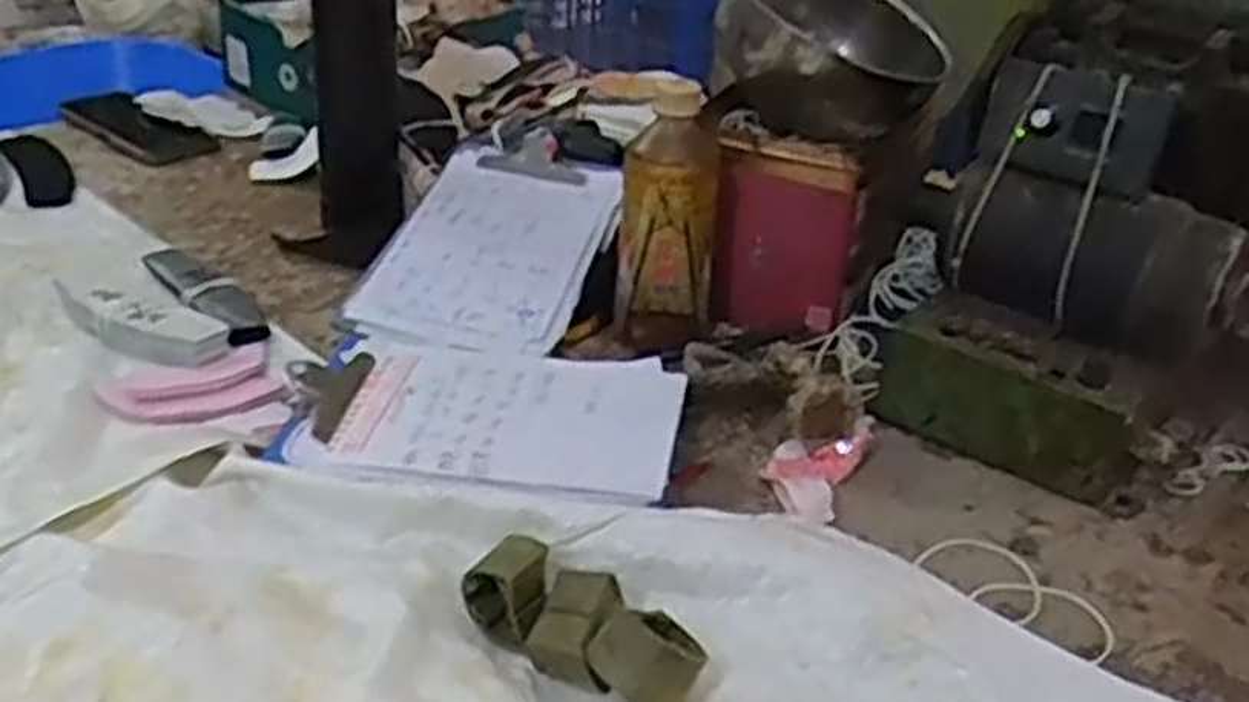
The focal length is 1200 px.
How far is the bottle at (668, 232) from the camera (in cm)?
81.3
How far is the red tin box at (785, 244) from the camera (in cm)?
84.2
